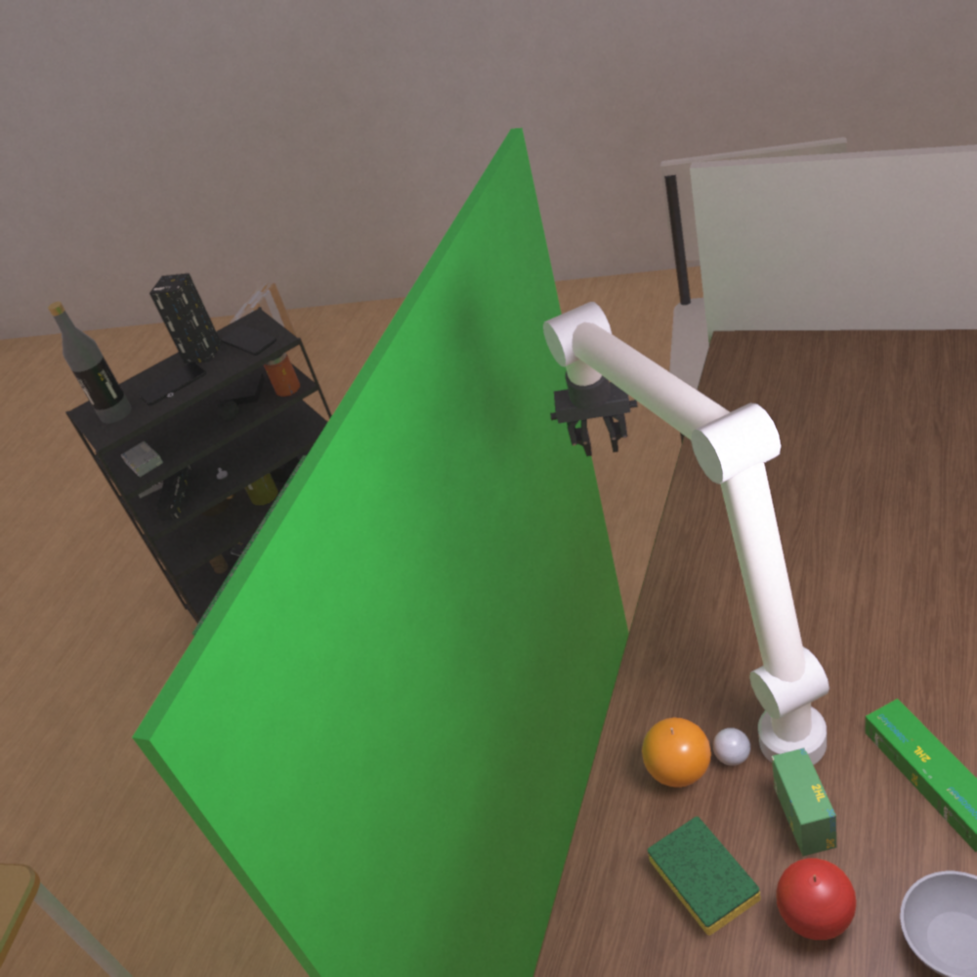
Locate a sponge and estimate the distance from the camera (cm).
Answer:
[703, 875], 117.0 cm

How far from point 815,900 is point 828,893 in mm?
14

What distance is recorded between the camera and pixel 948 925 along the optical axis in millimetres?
1096

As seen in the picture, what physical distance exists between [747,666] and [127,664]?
2.055 meters

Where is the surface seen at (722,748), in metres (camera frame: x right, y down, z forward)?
(0.273, 0.303, 1.267)

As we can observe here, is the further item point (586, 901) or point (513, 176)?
point (513, 176)

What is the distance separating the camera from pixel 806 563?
58.76 inches

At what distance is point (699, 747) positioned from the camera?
1246 mm

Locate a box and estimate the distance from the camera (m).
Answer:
(804, 802), 1.161 m

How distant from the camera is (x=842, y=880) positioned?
1.093 metres

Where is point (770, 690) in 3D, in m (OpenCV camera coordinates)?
(0.307, 0.220, 1.186)

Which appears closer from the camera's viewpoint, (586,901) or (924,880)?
(924,880)

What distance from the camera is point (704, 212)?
178.2cm

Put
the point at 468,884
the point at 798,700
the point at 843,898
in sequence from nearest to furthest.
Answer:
1. the point at 843,898
2. the point at 798,700
3. the point at 468,884

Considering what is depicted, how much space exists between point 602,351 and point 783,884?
59.9 centimetres

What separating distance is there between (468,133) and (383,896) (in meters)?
2.732

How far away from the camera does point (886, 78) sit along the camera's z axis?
324.7cm

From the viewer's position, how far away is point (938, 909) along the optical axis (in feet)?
3.633

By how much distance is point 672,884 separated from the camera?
1.176m
